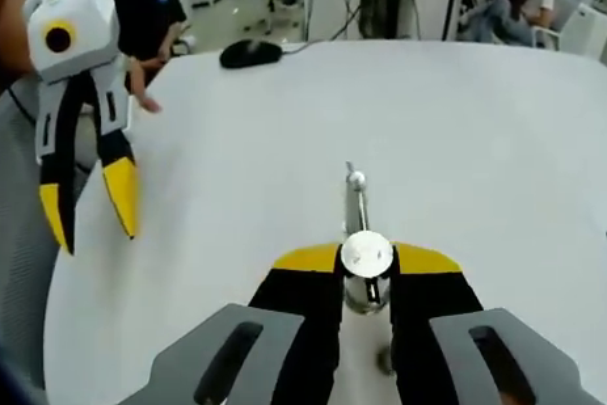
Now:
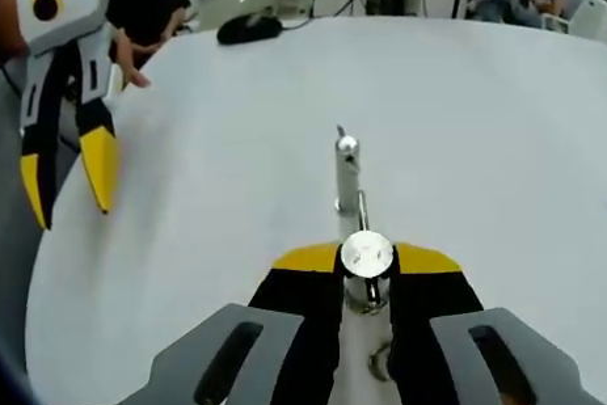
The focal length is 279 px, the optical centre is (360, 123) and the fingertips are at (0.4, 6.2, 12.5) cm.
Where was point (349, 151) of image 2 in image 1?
[357, 184]
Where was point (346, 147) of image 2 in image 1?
[355, 181]
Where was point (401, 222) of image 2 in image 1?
[402, 228]
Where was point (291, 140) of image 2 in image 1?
[298, 165]
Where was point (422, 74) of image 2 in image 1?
[417, 100]
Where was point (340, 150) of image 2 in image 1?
[349, 183]
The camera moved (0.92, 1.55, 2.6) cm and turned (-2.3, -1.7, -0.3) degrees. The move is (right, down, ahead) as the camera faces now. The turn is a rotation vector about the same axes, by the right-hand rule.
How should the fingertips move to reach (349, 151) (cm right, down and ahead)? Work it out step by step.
In image 1: (357, 184)
Lens distortion: small
With the camera's turn undone = (357, 184) rotated by (2.3, 1.7, 0.3) degrees = (365, 172)
Parallax in y = 172 - 151 = 21 px
Pixels from centre = 172 - 123 = 49 px
Depth = (focal length · move down - pixels from centre · move ahead) / parallax = (279 · 1.55 - 49 · 2.6) / 21 = (432.45 - 127.4) / 21 = 305.05 / 21 = 14.5 cm
Right of the camera = (x - centre x) · depth / focal length = (349 - 360) · 14.5 / 279 = -0.6 cm
Down from the camera = (y - centre y) · depth / focal length = (151 - 123) · 14.5 / 279 = 1.5 cm
From the fingertips = (right, down, depth) - fingertips = (-0.6, 1.5, 14.5) - (0.4, 6.2, 12.5) = (-1.0, -4.7, 2.0) cm
Is that point where the fingertips would close? no
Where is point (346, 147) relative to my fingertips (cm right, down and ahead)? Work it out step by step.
In image 1: (355, 181)
Lens distortion: small
With the camera's turn undone = (355, 181) rotated by (2.3, 1.7, 0.3) degrees = (363, 169)
Parallax in y = 169 - 147 = 22 px
Pixels from centre = 169 - 123 = 46 px
Depth = (focal length · move down - pixels from centre · move ahead) / parallax = (279 · 1.55 - 46 · 2.6) / 22 = (432.45 - 119.6) / 22 = 312.85 / 22 = 14.2 cm
Right of the camera = (x - centre x) · depth / focal length = (346 - 360) · 14.2 / 279 = -0.7 cm
Down from the camera = (y - centre y) · depth / focal length = (147 - 123) · 14.2 / 279 = 1.2 cm
From the fingertips = (right, down, depth) - fingertips = (-0.7, 1.2, 14.2) - (0.4, 6.2, 12.5) = (-1.1, -5.0, 1.7) cm
Is that point where the fingertips would close? no
